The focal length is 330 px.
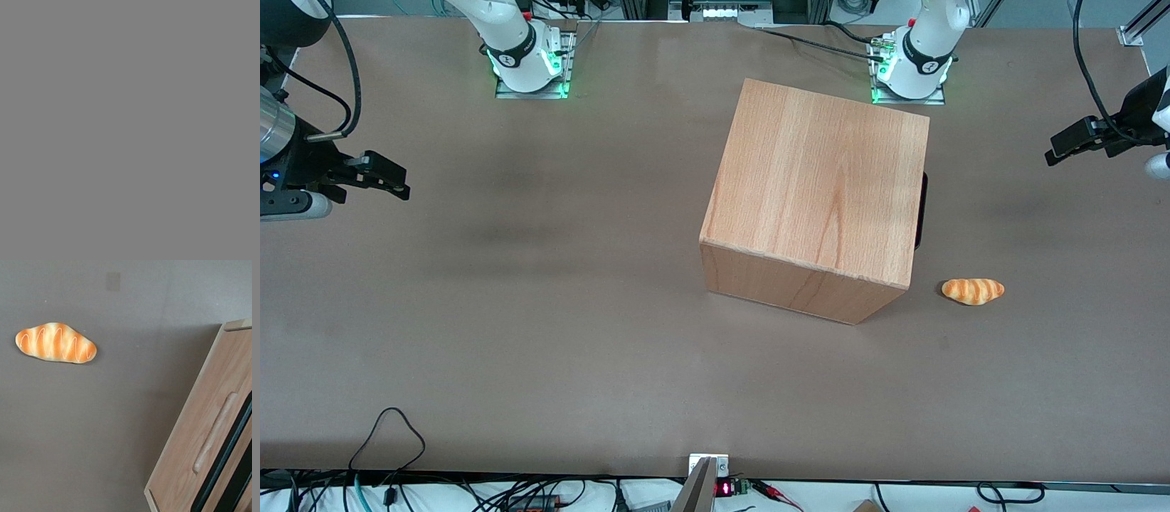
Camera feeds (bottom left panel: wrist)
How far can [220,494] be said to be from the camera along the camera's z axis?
37.5cm

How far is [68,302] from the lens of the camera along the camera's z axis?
1.843ft

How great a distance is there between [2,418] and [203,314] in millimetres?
395

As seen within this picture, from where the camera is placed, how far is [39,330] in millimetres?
533

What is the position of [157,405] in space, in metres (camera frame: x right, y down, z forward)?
(0.055, 0.037, 0.599)

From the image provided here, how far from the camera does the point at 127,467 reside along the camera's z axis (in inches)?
23.87

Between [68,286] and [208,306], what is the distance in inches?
9.43

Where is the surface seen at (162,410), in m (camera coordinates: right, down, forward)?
(0.065, 0.046, 0.601)

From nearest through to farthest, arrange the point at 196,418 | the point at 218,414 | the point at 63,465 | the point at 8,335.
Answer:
the point at 218,414 → the point at 196,418 → the point at 8,335 → the point at 63,465

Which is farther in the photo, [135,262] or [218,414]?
[135,262]

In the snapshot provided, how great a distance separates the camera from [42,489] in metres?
0.594

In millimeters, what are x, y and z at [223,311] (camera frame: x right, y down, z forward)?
(164, -125, 594)

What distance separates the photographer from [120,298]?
1.871 ft

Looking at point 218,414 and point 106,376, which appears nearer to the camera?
point 218,414

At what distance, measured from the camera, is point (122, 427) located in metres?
0.596

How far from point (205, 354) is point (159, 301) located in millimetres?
123

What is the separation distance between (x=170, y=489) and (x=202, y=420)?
0.375ft

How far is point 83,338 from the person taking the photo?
1.800ft

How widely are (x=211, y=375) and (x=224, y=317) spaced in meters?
0.120

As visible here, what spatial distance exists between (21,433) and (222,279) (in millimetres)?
439

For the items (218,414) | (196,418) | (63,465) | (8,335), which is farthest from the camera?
(63,465)

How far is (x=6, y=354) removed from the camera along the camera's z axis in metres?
0.560

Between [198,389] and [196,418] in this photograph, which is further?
[198,389]
